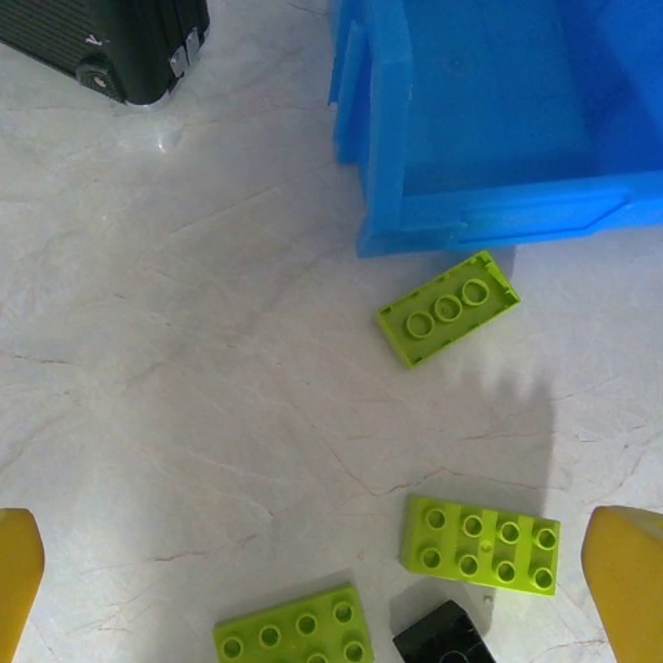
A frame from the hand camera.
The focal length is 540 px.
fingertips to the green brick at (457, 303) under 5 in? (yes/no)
no
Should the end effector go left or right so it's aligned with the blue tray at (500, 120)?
right
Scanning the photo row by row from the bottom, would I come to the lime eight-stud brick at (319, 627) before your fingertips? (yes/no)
yes
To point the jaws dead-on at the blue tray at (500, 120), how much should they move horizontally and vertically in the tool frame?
right by 10.4 cm, then up by 4.8 cm
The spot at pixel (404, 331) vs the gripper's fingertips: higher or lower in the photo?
higher
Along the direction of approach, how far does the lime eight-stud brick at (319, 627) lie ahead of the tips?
roughly 8.2 cm
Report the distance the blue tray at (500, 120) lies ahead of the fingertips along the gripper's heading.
roughly 24.3 cm
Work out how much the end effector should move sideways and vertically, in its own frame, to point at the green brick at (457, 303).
right by 7.2 cm, then down by 2.8 cm
